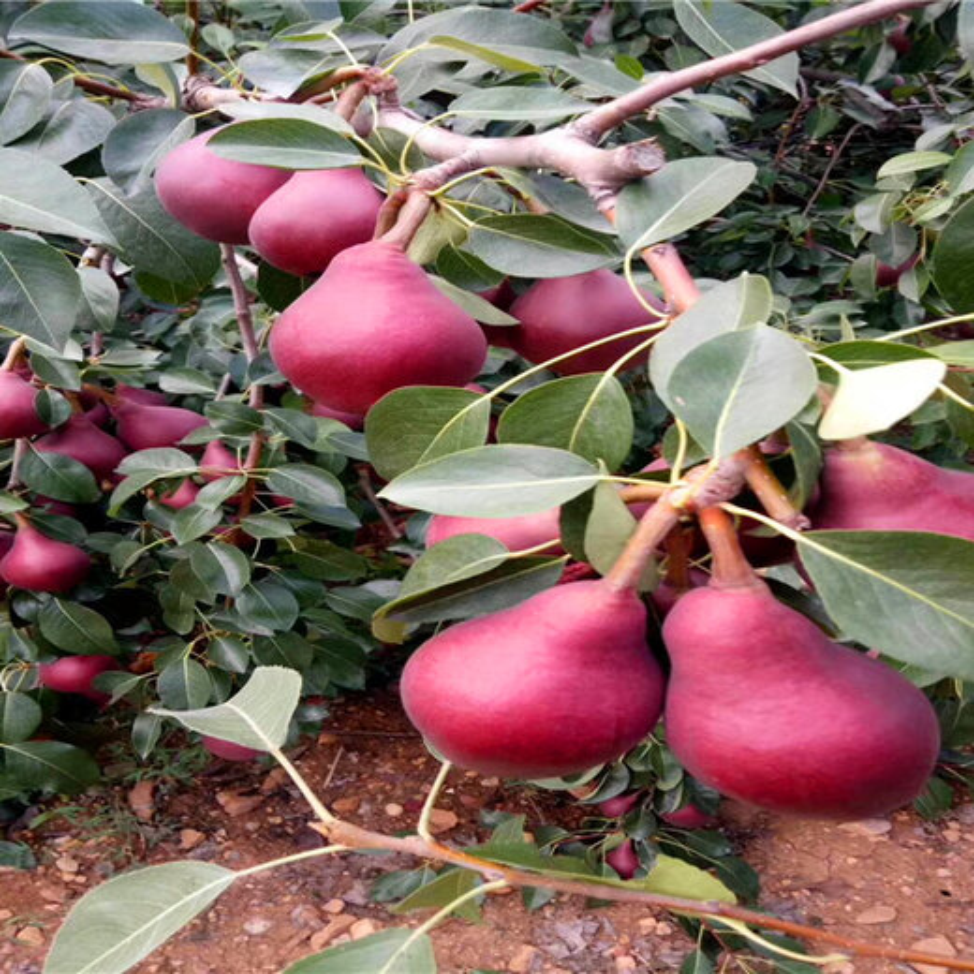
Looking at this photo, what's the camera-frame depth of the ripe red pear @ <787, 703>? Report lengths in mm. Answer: 469
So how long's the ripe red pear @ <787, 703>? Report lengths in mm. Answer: 88
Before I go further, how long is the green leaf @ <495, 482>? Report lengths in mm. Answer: 68
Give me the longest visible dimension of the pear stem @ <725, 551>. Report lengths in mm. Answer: 25
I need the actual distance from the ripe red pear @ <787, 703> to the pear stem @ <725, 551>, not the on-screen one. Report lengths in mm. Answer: 47
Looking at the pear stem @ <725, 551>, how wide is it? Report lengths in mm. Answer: 8
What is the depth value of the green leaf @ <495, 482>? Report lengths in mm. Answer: 511
